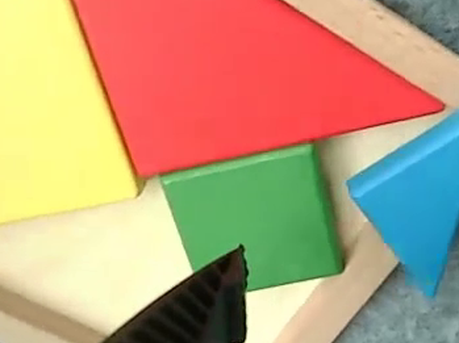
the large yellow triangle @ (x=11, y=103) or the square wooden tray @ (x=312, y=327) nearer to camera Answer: large yellow triangle
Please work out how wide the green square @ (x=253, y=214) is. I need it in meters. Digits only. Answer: 0.04
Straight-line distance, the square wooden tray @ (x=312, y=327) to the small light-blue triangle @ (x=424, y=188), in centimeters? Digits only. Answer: 5
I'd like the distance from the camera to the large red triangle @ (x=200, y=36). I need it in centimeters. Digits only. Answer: 12
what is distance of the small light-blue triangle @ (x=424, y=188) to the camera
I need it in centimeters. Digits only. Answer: 12
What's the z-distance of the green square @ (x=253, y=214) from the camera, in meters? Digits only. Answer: 0.14
